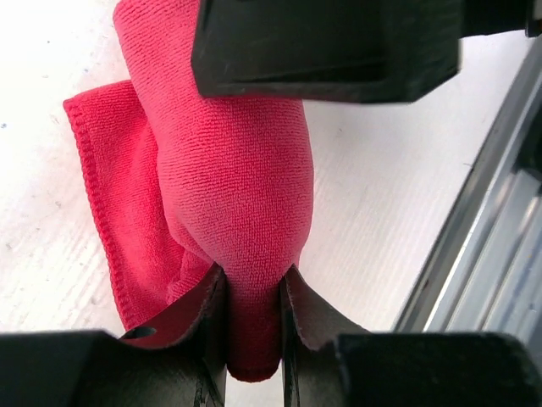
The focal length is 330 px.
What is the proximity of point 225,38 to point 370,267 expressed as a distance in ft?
0.551

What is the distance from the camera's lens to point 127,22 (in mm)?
110

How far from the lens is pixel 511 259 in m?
0.238

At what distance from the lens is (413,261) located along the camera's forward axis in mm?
220

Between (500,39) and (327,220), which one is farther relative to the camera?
(500,39)

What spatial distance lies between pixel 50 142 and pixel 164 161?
0.086 metres

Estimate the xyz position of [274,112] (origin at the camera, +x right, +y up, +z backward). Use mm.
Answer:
(-1, 32, -114)

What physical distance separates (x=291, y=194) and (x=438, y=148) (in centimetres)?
14.8

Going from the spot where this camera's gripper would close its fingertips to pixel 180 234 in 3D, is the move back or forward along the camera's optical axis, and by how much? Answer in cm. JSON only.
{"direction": "back", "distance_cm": 2.3}

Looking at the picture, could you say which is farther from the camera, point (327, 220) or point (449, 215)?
point (449, 215)

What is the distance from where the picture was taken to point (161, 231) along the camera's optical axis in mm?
152

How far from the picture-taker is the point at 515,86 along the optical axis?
23.2 cm

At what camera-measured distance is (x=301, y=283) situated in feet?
0.357

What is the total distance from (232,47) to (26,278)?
156mm

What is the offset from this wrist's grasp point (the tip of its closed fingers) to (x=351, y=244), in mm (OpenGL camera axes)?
(55, 1, -58)

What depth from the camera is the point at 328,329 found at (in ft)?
0.238

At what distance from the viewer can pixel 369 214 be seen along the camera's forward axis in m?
0.208

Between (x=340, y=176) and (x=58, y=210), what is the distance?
0.503 ft

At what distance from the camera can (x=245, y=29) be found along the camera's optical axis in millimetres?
77

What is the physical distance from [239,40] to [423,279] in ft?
0.665

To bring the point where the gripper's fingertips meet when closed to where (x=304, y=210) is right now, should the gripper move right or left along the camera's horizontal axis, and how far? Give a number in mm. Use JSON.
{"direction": "right", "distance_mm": 18}

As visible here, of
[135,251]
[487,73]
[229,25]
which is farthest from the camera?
[487,73]

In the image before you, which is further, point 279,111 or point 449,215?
point 449,215

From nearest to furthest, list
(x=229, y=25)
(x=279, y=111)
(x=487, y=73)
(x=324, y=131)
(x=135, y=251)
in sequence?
(x=229, y=25) < (x=279, y=111) < (x=135, y=251) < (x=324, y=131) < (x=487, y=73)

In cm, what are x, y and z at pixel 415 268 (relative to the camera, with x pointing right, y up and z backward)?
(9.3, -4.2, -22.0)

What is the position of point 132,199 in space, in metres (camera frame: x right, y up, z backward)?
(-0.066, 0.003, -0.151)

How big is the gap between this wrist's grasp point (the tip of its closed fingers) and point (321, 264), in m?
0.065
